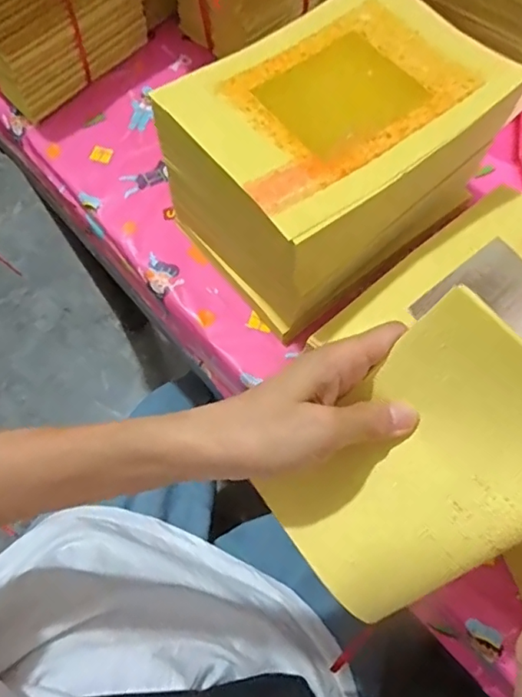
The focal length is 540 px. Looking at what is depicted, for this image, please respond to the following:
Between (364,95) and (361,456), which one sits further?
(364,95)

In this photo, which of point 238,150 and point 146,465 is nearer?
point 146,465

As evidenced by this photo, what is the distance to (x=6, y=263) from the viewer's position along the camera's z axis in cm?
134.3

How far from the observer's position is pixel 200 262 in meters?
0.505

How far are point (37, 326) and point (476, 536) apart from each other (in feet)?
3.982

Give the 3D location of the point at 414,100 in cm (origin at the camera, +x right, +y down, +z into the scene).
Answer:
(11.1, -18.1, 40.7)

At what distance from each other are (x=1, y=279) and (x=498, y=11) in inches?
47.87

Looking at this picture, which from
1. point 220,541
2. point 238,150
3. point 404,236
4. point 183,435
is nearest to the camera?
point 183,435

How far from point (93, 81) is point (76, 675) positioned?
560 mm

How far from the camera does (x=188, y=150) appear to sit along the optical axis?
0.389 m

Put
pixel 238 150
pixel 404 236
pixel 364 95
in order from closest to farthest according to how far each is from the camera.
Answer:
1. pixel 238 150
2. pixel 364 95
3. pixel 404 236

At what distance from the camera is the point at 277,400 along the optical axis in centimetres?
26.3

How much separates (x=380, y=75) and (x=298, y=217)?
0.493 ft

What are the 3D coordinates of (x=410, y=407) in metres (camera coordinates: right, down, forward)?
(0.078, 0.032, 0.289)

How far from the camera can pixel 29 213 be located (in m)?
1.414

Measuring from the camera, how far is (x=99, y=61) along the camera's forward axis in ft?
1.859

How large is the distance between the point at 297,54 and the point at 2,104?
1.123 ft

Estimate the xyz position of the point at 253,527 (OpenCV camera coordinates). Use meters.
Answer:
(-0.009, 0.202, 0.603)

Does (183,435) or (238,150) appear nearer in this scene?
(183,435)

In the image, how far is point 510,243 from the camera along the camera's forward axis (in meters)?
0.453

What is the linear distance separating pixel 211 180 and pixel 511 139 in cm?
34.3

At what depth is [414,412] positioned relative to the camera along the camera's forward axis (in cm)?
28.7

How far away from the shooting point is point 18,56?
49.6 centimetres
